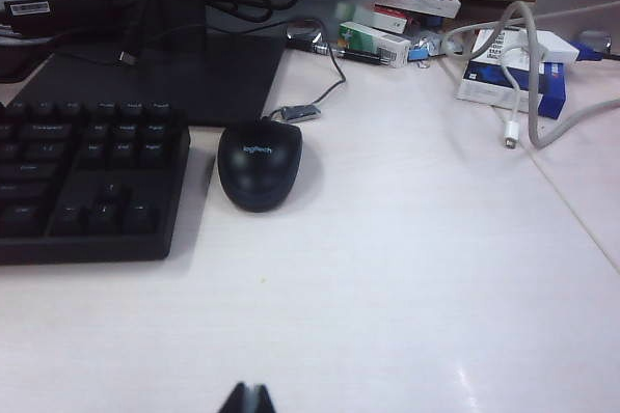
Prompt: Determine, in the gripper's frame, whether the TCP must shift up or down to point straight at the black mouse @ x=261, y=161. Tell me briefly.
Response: Move down.

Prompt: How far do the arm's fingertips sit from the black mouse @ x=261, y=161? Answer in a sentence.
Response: The separation between the fingertips and the black mouse @ x=261, y=161 measures 24 cm.

